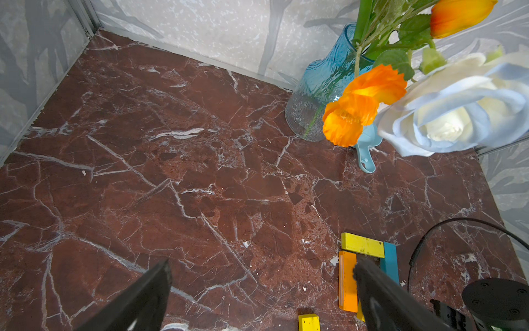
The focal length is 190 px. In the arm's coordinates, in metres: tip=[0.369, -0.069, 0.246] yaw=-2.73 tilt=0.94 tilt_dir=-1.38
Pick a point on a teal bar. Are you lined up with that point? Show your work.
Teal bar: at (388, 262)
Going straight down, the gripper lands at: (222, 261)
Offset right in the image: about 0.321 m
Offset up in the image: about -0.004 m
Image right, in the arm's axes = (cos(yaw), sin(yaw)) = (cos(-2.73), sin(-2.73)) = (-0.916, -0.400)
Image up, in the arm's axes = (-sin(yaw), cos(yaw)) = (0.400, -0.916)
Move = offset right * image right + offset up * image up = 0.321 * (-0.916, -0.400) + (-0.004) * (0.400, -0.916) = (-0.296, -0.125) m
Target = tip + move = (0.369, -0.069) + (-0.296, -0.125) = (0.073, -0.194) m
Length of the move = sqrt((-0.296)^2 + (-0.125)^2) = 0.321 m
Lined up (within 0.02 m)? 0.321 >= 0.02, so no
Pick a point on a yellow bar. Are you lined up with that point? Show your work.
Yellow bar: at (357, 244)
Going straight down, the gripper lands at: (222, 261)
Offset right in the image: about 0.255 m
Offset up in the image: about 0.027 m
Image right, in the arm's axes = (cos(yaw), sin(yaw)) = (cos(-2.73), sin(-2.73)) = (-0.916, -0.400)
Image up, in the arm's axes = (-sin(yaw), cos(yaw)) = (0.400, -0.916)
Move = offset right * image right + offset up * image up = 0.255 * (-0.916, -0.400) + 0.027 * (0.400, -0.916) = (-0.223, -0.127) m
Target = tip + move = (0.369, -0.069) + (-0.223, -0.127) = (0.146, -0.196) m
Length of the move = sqrt((-0.223)^2 + (-0.127)^2) = 0.257 m
Lined up (within 0.02 m)? 0.257 >= 0.02, so no
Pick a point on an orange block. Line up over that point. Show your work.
Orange block: at (348, 300)
Going straight down, the gripper lands at: (222, 261)
Offset right in the image: about 0.216 m
Offset up in the image: about -0.058 m
Image right, in the arm's axes = (cos(yaw), sin(yaw)) = (cos(-2.73), sin(-2.73)) = (-0.916, -0.400)
Image up, in the arm's axes = (-sin(yaw), cos(yaw)) = (0.400, -0.916)
Move = offset right * image right + offset up * image up = 0.216 * (-0.916, -0.400) + (-0.058) * (0.400, -0.916) = (-0.221, -0.033) m
Target = tip + move = (0.369, -0.069) + (-0.221, -0.033) = (0.148, -0.102) m
Length of the move = sqrt((-0.221)^2 + (-0.033)^2) = 0.223 m
Lined up before moving (within 0.02 m)? 0.223 >= 0.02, so no
